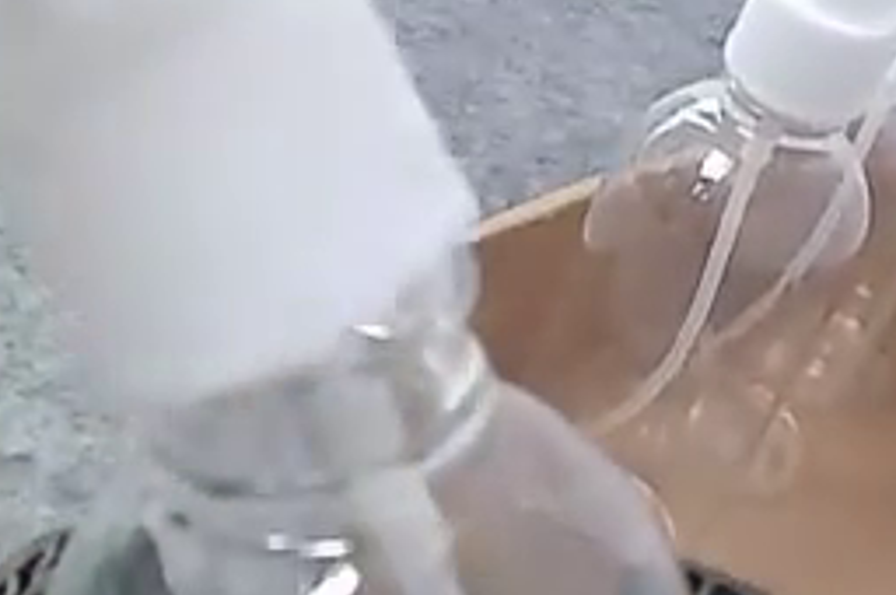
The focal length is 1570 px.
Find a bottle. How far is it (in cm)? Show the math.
Position in the image: (733, 208)
Edge pixels: (648, 112), (862, 181)
Size in the image = √((862 − 648)² + (181 − 112)²) = 225 px
Actual size ≈ 3.8 cm
Depth = focal length × actual size / size in the image = 1570 × 3.8 / 225 = 26.5 cm
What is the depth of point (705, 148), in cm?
25.2
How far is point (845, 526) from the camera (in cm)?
35.2
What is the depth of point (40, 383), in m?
0.307
